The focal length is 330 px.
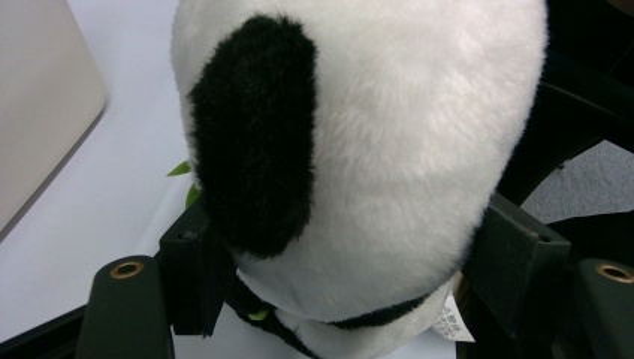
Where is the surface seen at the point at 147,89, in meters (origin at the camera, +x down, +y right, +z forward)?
(-0.087, -0.163, 0.310)

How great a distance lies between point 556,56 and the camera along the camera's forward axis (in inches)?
15.41

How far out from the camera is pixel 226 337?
0.691ft

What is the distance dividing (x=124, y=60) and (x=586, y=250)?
511mm

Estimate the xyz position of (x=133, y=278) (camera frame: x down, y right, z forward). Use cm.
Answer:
(2.1, -3.9, 6.8)

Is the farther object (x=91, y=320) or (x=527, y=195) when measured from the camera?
(x=527, y=195)

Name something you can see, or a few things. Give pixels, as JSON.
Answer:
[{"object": "panda plush", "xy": [389, 135]}]

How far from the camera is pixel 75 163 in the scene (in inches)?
10.16

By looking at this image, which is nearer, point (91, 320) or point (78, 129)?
point (91, 320)

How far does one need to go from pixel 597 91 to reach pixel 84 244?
51.9cm

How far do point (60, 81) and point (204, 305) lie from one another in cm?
23.9

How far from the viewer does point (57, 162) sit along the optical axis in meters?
0.247

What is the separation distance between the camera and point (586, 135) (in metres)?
0.393

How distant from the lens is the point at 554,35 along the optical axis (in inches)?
16.27

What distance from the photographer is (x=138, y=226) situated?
0.239m

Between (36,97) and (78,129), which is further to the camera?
(78,129)

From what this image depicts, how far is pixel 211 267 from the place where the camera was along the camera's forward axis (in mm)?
80

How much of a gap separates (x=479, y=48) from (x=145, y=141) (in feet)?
0.933
